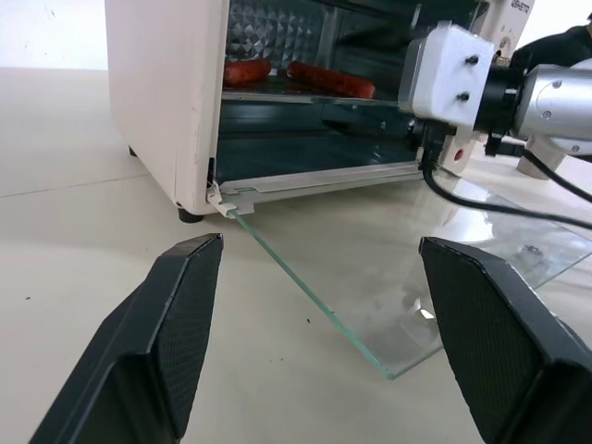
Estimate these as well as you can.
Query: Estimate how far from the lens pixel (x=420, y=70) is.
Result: I'd say 0.207 metres.
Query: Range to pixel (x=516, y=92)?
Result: About 0.221 metres from the camera.
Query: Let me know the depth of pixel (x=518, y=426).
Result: It's about 0.063 metres away.
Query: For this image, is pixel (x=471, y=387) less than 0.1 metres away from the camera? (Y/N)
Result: Y
